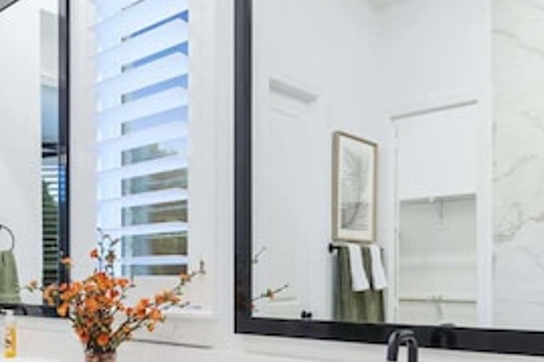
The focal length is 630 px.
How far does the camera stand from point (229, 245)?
5.58 feet

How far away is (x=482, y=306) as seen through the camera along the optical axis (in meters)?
1.35

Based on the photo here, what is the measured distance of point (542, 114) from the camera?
1.36 meters

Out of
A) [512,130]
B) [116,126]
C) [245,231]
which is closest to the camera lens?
[512,130]

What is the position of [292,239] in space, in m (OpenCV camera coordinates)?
(0.04, 0.15, 1.63)

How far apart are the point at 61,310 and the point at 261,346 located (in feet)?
1.79

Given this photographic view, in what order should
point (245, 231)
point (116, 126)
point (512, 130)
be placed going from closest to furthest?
point (512, 130), point (245, 231), point (116, 126)

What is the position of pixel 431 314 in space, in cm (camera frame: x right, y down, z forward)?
(32, 28, 140)

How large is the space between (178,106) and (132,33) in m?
0.33

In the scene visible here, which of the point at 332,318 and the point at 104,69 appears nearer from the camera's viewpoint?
the point at 332,318

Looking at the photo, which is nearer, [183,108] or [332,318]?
[332,318]

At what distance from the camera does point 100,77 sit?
81.8 inches

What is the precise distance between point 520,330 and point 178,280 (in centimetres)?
87

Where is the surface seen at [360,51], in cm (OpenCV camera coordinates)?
(19, -29, 160)

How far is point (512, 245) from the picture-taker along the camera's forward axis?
1.35 m

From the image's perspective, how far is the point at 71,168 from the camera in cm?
212

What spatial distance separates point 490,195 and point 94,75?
129 cm

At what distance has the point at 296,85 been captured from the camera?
5.51 feet

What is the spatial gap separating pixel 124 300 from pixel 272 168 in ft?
1.98

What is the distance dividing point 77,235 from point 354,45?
107cm

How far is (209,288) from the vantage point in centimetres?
170

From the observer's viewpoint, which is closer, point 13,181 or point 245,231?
point 245,231

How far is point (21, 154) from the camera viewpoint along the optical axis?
2.31m
